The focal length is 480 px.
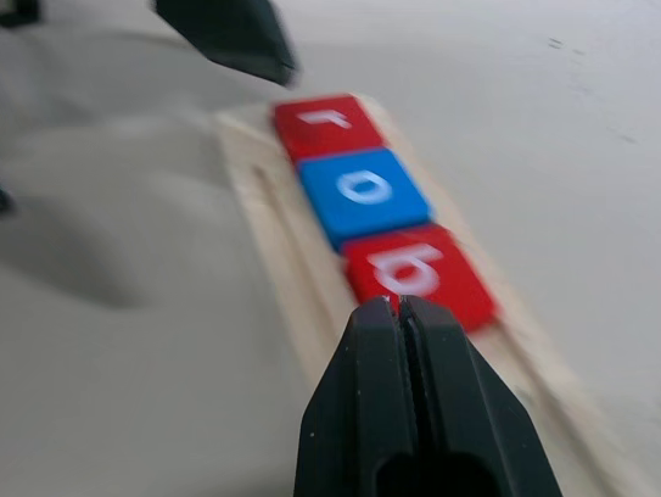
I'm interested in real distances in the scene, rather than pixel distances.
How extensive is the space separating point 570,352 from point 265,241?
0.09m

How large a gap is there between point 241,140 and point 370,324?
0.10 metres

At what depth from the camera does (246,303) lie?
0.12m

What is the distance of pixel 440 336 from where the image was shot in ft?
0.24

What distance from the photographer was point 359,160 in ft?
0.48

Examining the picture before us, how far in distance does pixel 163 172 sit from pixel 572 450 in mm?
134

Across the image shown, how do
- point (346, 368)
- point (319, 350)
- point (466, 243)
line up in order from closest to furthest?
point (346, 368)
point (319, 350)
point (466, 243)

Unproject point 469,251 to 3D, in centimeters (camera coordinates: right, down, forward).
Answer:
(4.0, 0.1, 13.8)

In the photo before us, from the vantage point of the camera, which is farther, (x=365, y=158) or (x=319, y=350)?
(x=365, y=158)

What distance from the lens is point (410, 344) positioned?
0.08 meters

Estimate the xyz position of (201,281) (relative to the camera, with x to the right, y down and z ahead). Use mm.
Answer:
(-34, 9, 126)

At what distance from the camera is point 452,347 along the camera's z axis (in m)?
0.07

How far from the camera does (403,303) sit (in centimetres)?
9.2

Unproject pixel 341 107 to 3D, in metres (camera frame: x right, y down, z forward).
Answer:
(0.004, -0.048, 0.164)

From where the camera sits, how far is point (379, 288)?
113 mm

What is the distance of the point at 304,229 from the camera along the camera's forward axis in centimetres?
13.6

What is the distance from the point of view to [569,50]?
9.10 inches

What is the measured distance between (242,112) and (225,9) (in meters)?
0.04

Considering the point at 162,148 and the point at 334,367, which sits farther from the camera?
the point at 162,148

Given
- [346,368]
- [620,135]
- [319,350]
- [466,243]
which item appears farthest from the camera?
[620,135]

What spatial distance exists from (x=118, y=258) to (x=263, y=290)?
40 mm

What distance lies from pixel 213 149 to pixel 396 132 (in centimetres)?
6.4

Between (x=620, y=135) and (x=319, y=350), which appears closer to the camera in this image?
(x=319, y=350)
